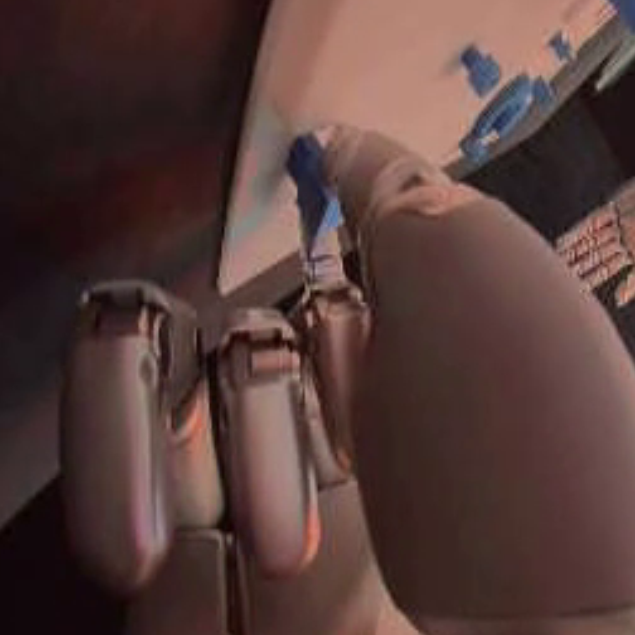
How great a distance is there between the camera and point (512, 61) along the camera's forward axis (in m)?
0.168

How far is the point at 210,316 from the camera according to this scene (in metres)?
0.210

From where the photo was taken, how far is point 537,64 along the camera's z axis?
20.9 centimetres

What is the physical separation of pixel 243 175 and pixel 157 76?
45 millimetres

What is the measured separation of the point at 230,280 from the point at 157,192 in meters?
0.082

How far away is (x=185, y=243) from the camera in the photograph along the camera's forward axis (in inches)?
5.40

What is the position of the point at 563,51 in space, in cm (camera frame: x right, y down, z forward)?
(17.7, -16.2, 17.6)

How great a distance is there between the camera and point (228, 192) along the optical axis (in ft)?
0.412

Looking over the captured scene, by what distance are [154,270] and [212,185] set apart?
0.042 m

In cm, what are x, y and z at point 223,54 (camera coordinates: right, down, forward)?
(-2.7, -5.3, 7.7)

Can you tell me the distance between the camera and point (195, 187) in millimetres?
114

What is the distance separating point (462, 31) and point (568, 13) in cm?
13.8

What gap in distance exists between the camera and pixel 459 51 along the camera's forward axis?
4.40 inches

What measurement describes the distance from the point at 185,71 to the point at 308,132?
0.049m

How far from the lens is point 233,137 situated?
104 mm

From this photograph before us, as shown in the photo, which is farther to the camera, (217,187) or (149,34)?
(217,187)

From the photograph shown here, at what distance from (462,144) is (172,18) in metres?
0.254

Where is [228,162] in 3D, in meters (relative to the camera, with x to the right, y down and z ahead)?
(-0.032, -0.042, 0.113)

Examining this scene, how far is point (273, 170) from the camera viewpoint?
0.122 meters
